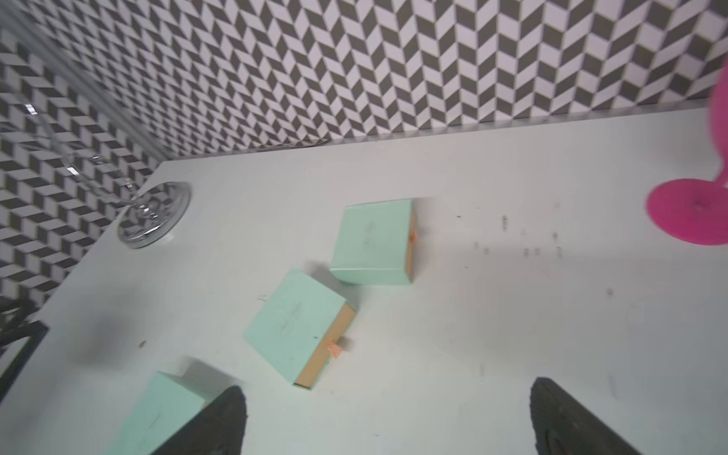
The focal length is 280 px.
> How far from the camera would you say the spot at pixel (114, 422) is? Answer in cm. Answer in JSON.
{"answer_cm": 31.1}
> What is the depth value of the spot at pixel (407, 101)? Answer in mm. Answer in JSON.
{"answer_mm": 435}
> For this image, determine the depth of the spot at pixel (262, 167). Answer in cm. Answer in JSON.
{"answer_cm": 51.1}
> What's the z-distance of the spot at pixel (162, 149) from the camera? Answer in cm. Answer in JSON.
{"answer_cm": 70.0}
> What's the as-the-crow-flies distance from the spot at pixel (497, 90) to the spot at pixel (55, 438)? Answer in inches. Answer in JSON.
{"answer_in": 27.0}
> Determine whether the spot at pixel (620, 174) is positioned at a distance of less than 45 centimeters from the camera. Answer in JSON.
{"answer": true}
